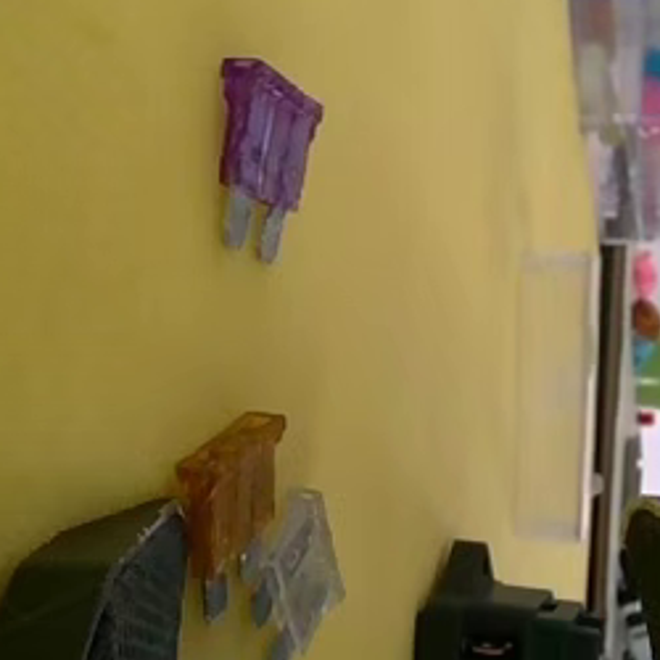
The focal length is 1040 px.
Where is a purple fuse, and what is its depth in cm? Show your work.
Location: (270, 114)
Opposite edges: (267, 260), (272, 70)
Size in the image = √((272 − 267)² + (260 − 70)²) = 190 px
Actual size ≈ 2.2 cm
Distance from the camera = focal length × actual size / size in the image = 1040 × 2.2 / 190 = 12.0 cm
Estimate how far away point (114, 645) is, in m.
0.068
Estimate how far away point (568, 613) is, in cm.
21.0
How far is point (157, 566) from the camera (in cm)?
8.0
